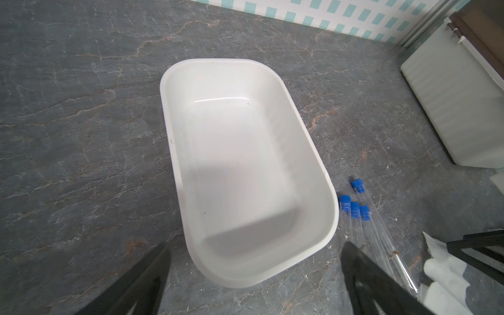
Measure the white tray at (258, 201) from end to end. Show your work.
Real size ~ 24.1 cm
Edges: (233, 59), (271, 276)
Size in the image = sqrt((271 - 233)**2 + (276 - 59)**2) = 220 px
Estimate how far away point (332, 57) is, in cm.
44.9
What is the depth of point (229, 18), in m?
0.396
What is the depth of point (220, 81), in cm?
25.3
